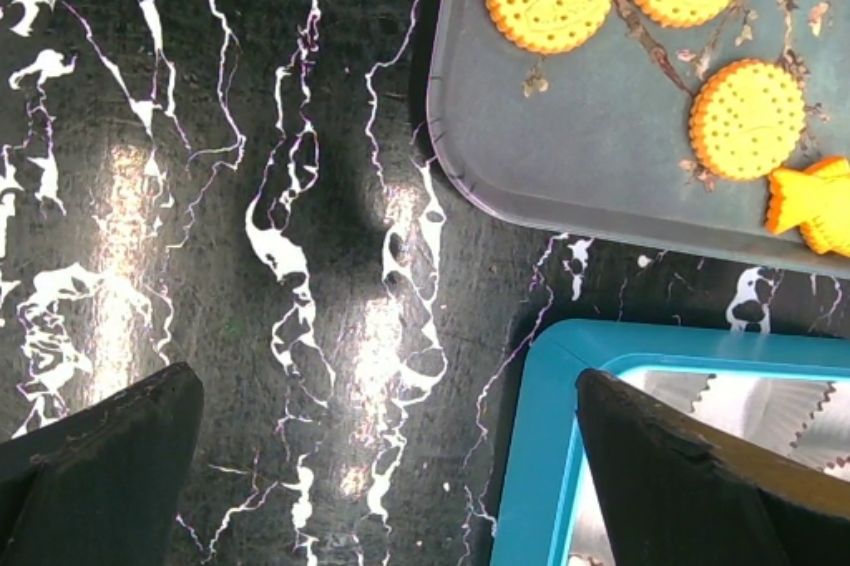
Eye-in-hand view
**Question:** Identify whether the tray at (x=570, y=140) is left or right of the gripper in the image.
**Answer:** Right

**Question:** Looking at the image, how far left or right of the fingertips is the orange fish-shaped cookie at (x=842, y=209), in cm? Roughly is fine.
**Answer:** 19 cm right

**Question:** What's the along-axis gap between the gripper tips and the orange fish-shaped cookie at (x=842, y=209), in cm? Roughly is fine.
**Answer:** Approximately 12 cm

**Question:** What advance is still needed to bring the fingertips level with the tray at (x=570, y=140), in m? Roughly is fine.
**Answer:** Approximately 0.13 m

